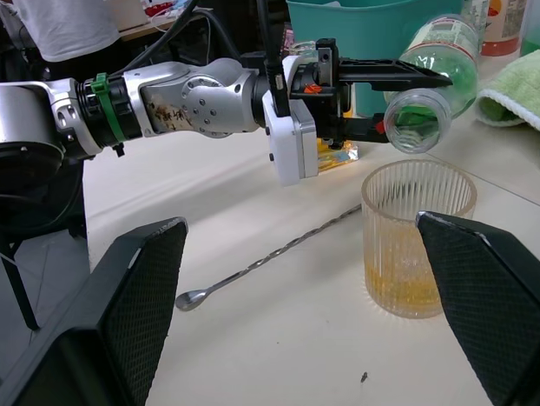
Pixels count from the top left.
From the lens, the spot at 377,200 is about 24 cm away.
In the real scene, the spot at 194,107 and the spot at 367,11 are separated by 26 cm, point to point.
In camera coordinates, the spot at 379,195 has a depth of 24 cm.
